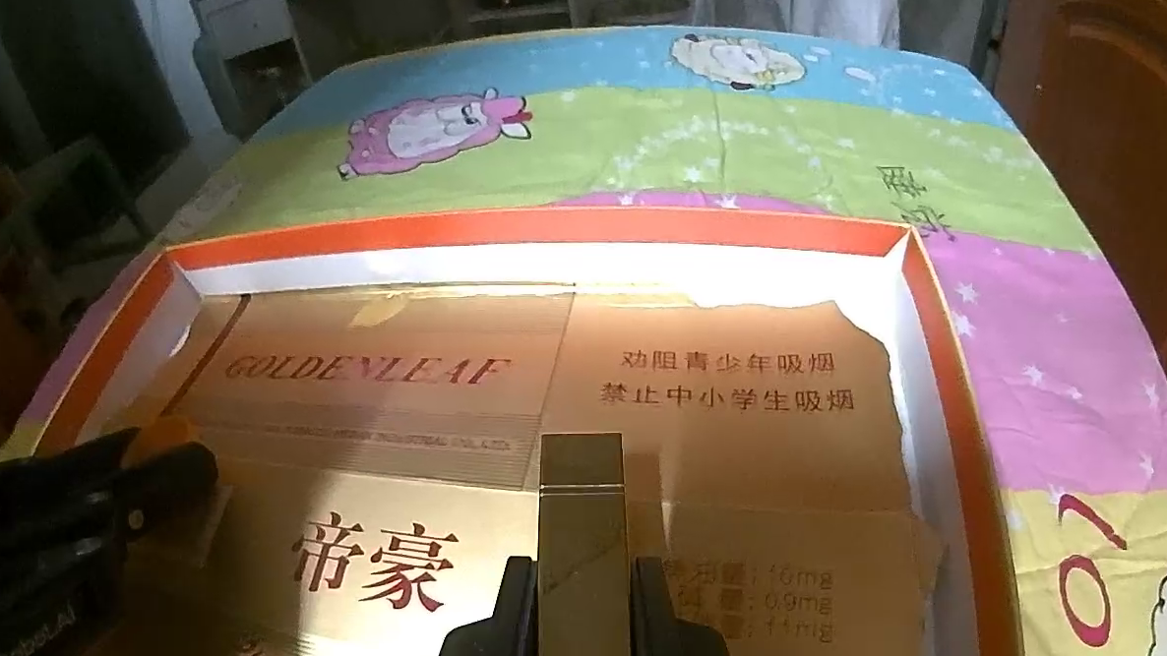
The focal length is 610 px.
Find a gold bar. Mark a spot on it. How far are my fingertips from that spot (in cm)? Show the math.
Where the fingertips would meet: pixel (593, 585), depth: about 12.9 cm
Gold bar: pixel (585, 567), depth: about 11.3 cm
Forward = object depth - fingertip depth = 11.3 - 12.9 = -1.6 cm
Right of the fingertips: about -0.2 cm
Down from the fingertips: about -0.8 cm
Straight-line distance = sqrt(forward^2 + right^2 + down^2) = sqrt((-1.6)^2 + (-0.2)^2 + (-0.8)^2) = 1.8 cm
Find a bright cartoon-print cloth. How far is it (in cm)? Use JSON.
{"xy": [809, 146], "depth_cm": 26.5}
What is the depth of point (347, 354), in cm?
20.1
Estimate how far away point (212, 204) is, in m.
0.310
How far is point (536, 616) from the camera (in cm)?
10.8
